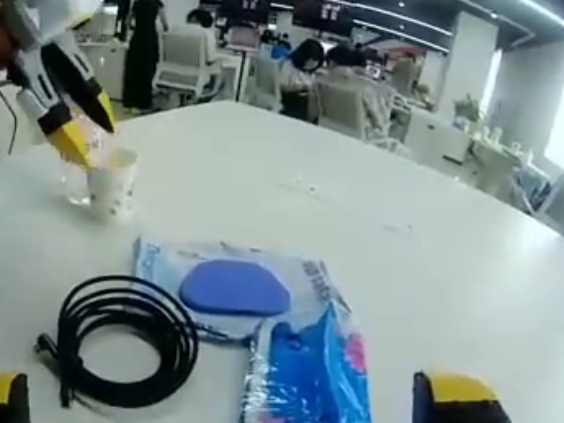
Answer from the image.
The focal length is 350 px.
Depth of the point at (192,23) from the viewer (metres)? 2.826 m.
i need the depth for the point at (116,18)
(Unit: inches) 176.8 in.
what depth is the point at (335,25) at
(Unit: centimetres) 293.7 cm.
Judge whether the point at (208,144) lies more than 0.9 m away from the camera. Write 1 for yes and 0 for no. 0
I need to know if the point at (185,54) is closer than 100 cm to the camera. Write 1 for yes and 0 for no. 0
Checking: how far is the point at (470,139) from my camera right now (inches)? 114.4 in.
